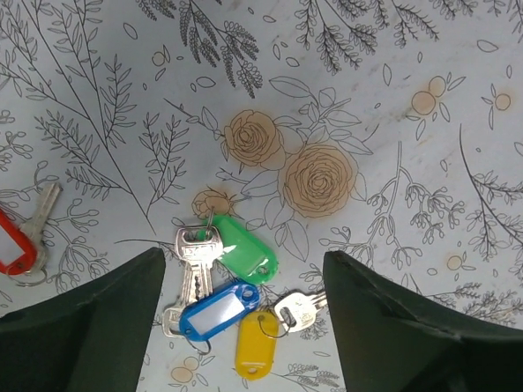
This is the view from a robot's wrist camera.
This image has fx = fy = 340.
Starting above the curved yellow tag at pixel 255,347, does the gripper need to move left in the image to reach the red oval key tag at pixel 4,246? Answer: Yes.
If a plate must go to the right of both the red oval key tag at pixel 4,246 and the curved yellow tag at pixel 255,347 in the image, which one must it go beside, the curved yellow tag at pixel 255,347 or the red oval key tag at pixel 4,246? Answer: The curved yellow tag.
If a waterline drawn on the image rose steadily from its bottom edge, which of the curved yellow tag at pixel 255,347 or the red oval key tag at pixel 4,246 would it reach last? Answer: The red oval key tag.
